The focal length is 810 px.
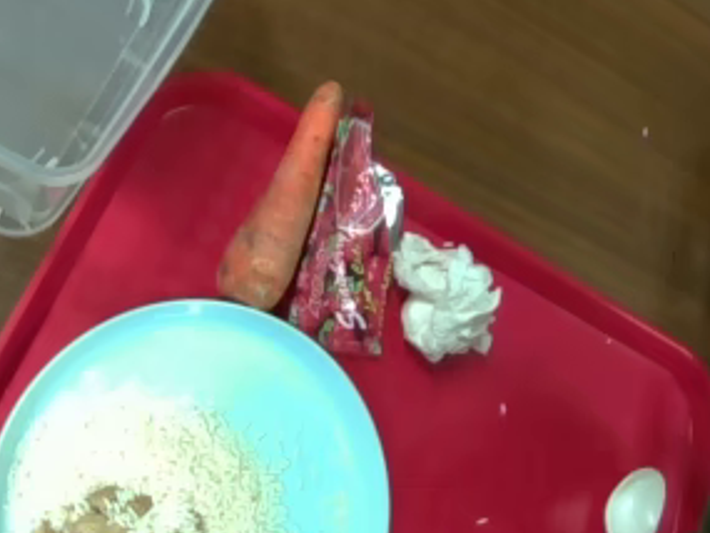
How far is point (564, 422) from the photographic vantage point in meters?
0.48

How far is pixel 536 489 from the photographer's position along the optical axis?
0.46 m

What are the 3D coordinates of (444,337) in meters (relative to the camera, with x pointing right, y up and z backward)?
(0.046, -0.037, -0.429)

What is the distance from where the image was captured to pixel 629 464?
1.625 feet

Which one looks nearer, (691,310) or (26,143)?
(26,143)

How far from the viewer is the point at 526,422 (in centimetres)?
47.1

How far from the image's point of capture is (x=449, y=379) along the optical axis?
45.5cm

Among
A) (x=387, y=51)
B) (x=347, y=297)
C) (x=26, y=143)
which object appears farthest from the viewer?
(x=387, y=51)

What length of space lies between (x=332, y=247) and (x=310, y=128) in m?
0.06

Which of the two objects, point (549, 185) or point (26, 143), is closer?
point (26, 143)

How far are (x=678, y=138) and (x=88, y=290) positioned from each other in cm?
43.2

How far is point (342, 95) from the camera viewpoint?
47.3 centimetres

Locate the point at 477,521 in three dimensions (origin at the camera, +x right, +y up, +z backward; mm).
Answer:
(64, -136, -441)

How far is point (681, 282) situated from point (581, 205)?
0.09 m

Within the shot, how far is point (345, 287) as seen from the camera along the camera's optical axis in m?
0.43

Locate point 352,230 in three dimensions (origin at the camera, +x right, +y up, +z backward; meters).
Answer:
(-0.002, 0.020, -0.436)

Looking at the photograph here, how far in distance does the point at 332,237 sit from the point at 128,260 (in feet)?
0.35

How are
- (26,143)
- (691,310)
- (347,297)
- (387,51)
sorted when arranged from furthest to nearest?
(691,310) > (387,51) > (347,297) > (26,143)

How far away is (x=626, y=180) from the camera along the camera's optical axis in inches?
21.94

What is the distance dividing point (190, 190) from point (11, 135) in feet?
0.30

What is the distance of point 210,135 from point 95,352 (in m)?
0.13

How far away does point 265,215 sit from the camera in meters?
0.39

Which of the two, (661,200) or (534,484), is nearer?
(534,484)
